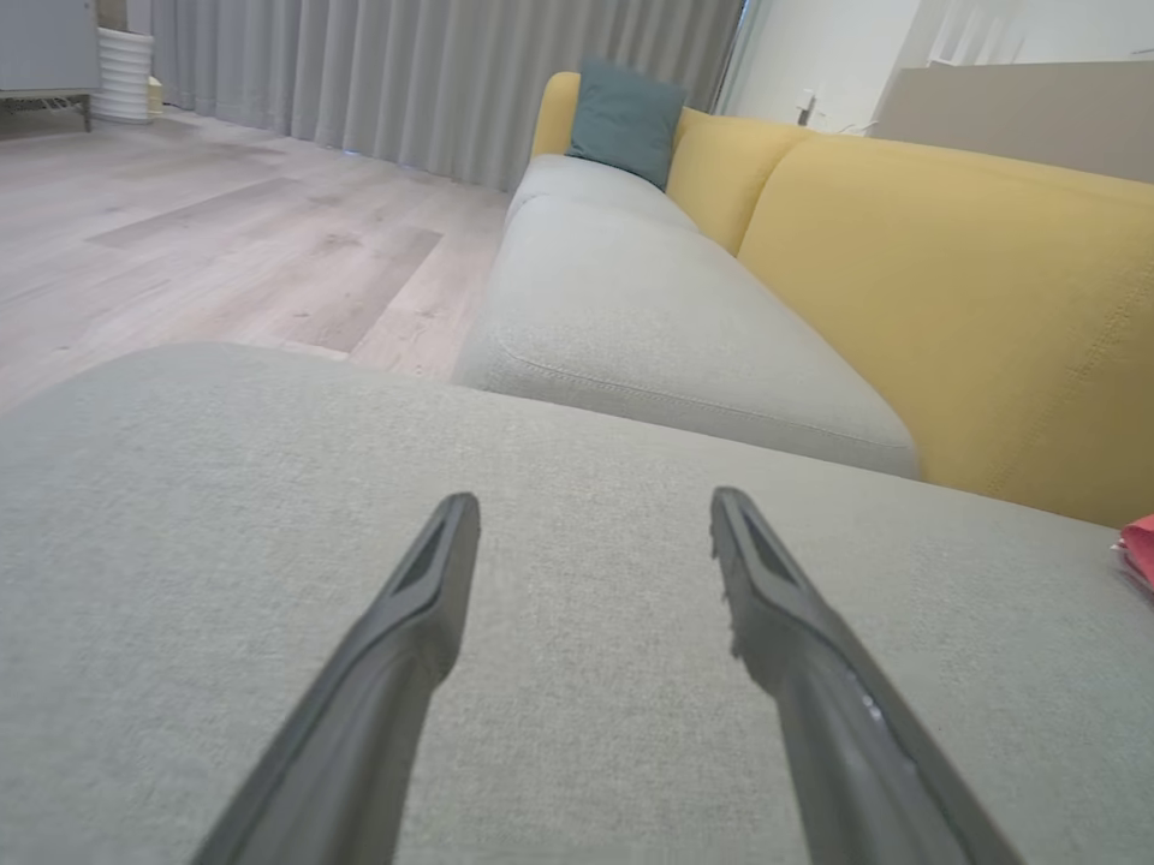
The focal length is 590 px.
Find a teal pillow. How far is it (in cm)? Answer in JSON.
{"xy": [622, 119], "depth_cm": 248.3}
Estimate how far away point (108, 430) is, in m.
0.304
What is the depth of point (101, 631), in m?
0.205
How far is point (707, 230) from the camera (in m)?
1.872
